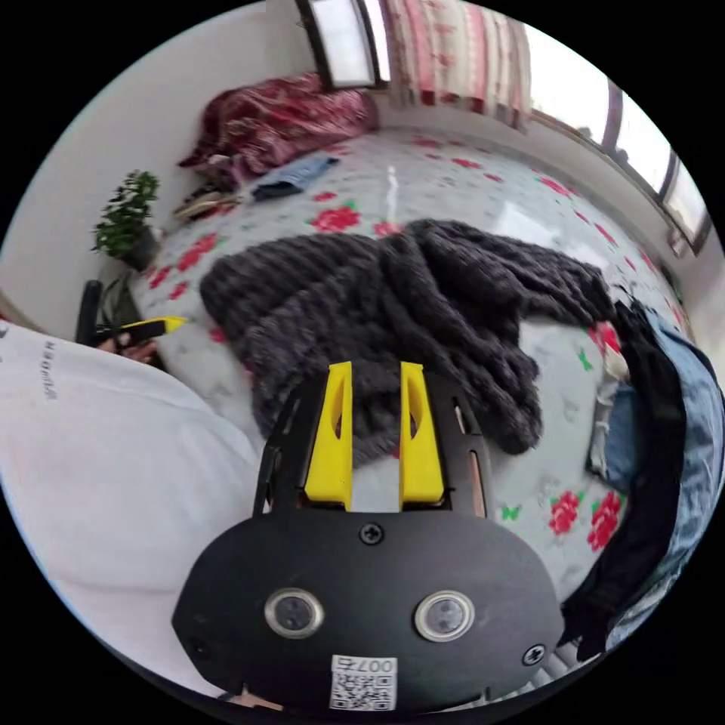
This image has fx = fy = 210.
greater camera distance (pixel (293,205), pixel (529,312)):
pixel (293,205)
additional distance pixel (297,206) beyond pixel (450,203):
8.1 cm
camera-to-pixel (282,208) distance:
59.0 cm
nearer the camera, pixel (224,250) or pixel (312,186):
pixel (224,250)
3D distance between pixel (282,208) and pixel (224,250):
24.6 cm
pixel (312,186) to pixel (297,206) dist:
17.1 cm
